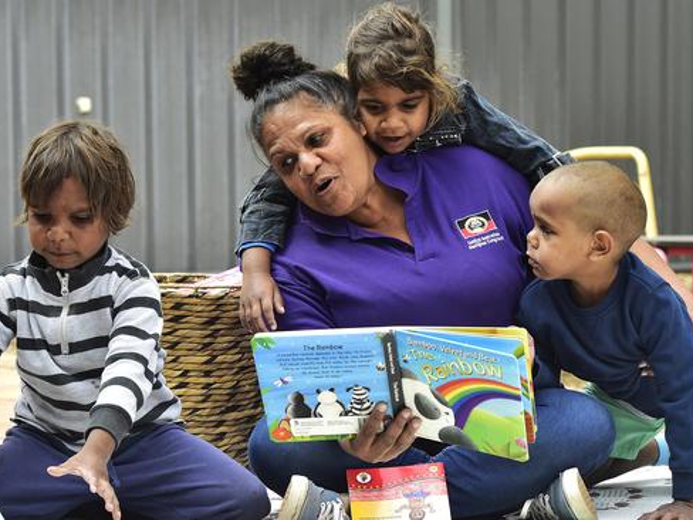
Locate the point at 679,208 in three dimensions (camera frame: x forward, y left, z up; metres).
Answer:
(9.47, -2.38, 0.37)

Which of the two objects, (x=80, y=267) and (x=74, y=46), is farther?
(x=74, y=46)

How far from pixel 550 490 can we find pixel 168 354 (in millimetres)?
968

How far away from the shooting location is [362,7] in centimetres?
827

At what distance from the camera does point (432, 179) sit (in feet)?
8.93

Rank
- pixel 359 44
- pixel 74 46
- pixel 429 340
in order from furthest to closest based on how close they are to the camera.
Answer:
pixel 74 46
pixel 359 44
pixel 429 340

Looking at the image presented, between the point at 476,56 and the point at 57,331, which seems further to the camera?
the point at 476,56

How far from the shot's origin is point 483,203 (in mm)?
2684

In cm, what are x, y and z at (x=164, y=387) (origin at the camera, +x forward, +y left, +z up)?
(260, 35, -25)

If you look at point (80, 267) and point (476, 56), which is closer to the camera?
point (80, 267)

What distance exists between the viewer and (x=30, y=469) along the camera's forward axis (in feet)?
8.10

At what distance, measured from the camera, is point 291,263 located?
2.65 meters

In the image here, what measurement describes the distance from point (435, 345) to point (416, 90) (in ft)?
1.99

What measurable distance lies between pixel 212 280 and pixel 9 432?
729 millimetres

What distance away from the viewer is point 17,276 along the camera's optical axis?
2457 millimetres

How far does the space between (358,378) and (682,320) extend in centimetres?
62

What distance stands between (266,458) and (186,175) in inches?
212

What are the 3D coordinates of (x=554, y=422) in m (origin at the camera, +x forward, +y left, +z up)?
(2.53, -0.40, -0.31)

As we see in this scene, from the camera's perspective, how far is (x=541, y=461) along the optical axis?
253 centimetres

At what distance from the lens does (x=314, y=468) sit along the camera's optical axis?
8.48 ft

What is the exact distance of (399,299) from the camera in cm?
258

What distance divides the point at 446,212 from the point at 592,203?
1.15 ft

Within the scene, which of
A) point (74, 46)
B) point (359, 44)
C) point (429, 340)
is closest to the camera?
point (429, 340)
